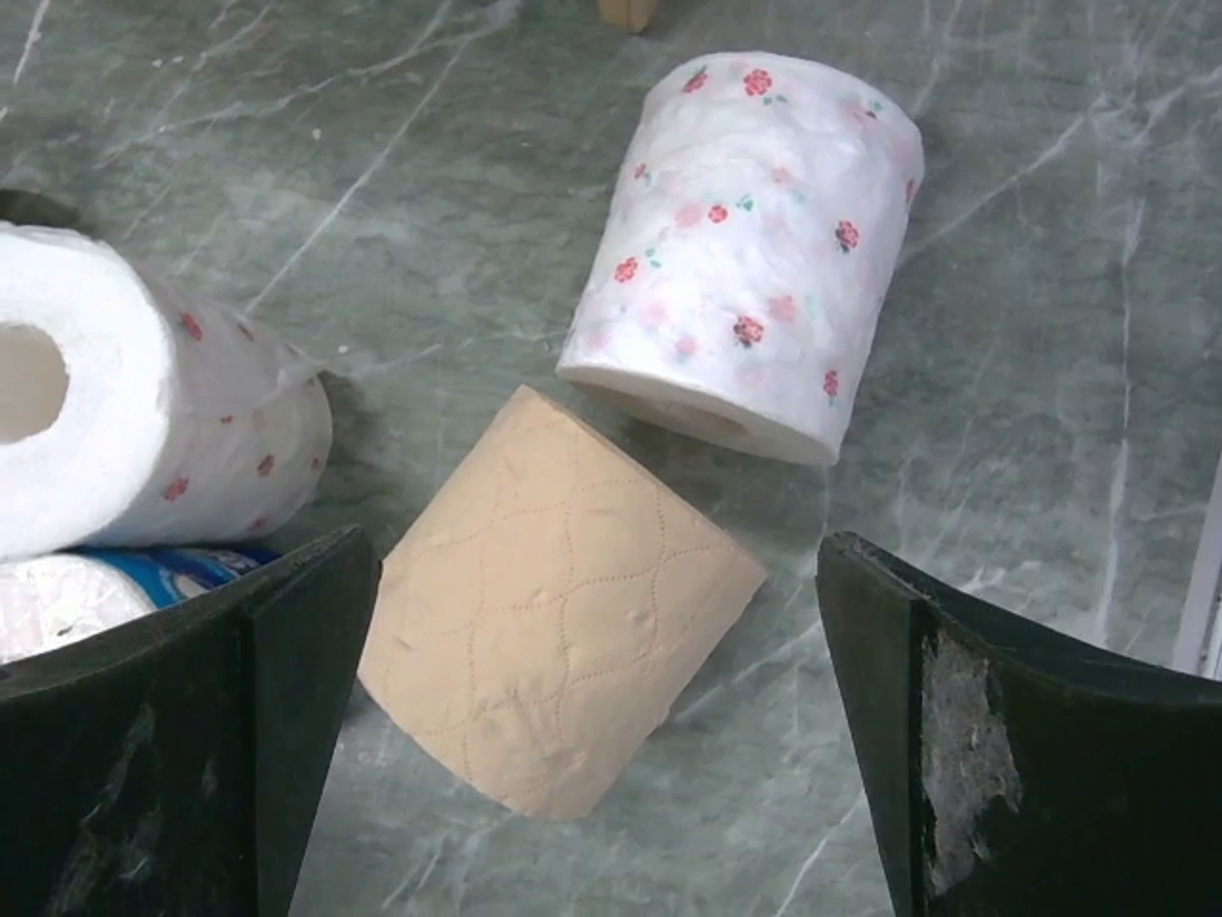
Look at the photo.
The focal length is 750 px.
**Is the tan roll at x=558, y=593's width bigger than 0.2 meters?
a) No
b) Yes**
a

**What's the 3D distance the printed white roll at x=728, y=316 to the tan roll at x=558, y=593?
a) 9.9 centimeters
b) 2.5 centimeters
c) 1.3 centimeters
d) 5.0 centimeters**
a

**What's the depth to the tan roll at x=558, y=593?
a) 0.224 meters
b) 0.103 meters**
a

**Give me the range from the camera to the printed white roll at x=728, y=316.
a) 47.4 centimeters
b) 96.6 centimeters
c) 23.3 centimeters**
c

